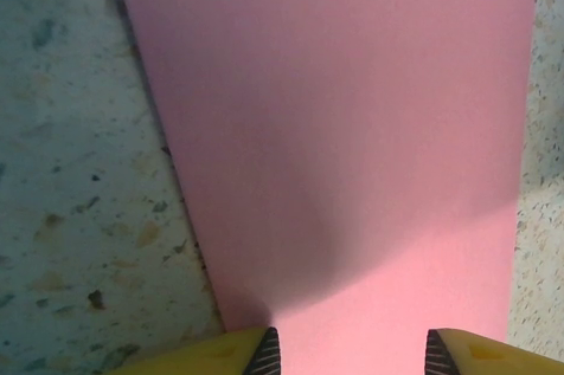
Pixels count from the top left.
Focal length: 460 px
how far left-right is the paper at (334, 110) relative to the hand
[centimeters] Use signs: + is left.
0.4

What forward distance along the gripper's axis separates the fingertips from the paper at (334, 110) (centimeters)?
1.6

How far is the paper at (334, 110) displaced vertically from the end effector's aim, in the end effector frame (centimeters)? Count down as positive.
-4.5

